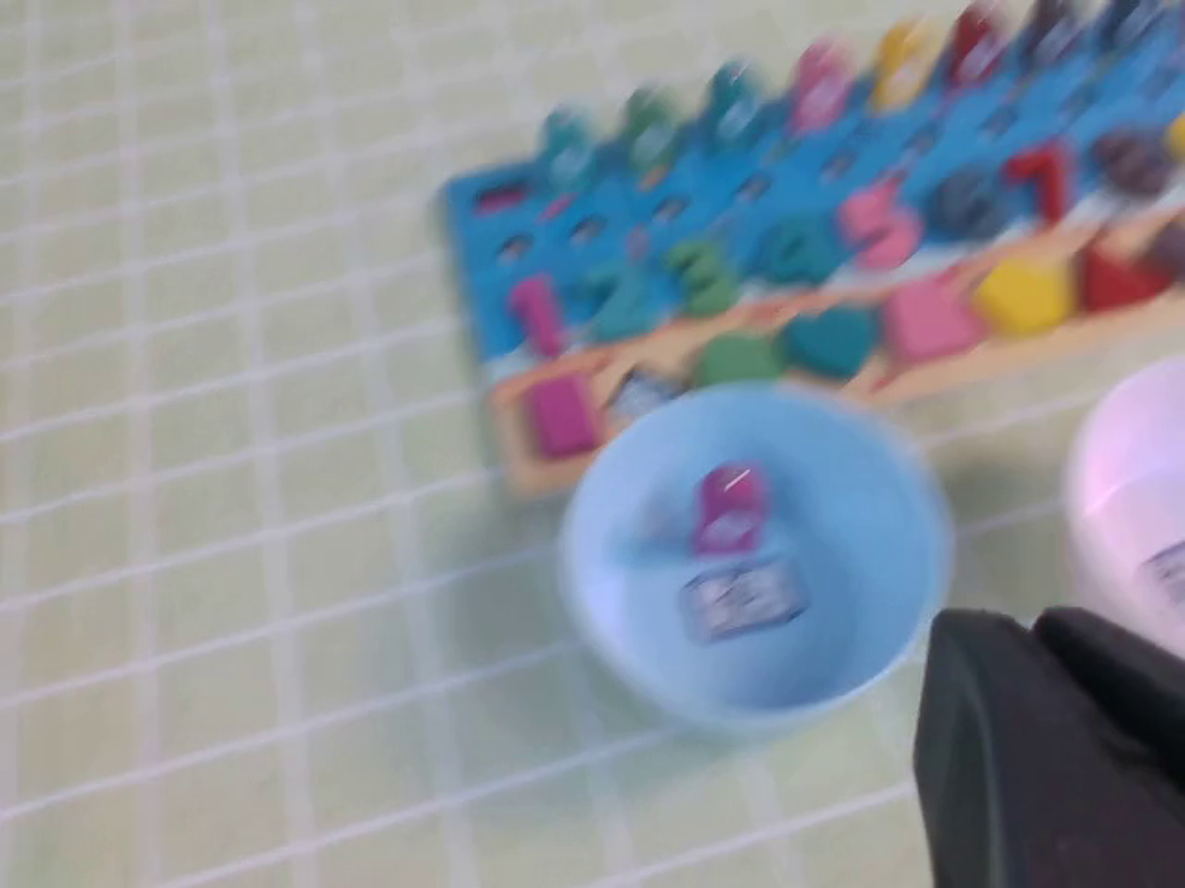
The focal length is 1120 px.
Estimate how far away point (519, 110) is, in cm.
54.5
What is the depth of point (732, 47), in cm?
56.1
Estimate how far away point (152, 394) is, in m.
0.464
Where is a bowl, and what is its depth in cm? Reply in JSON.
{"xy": [871, 557], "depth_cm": 38.8}
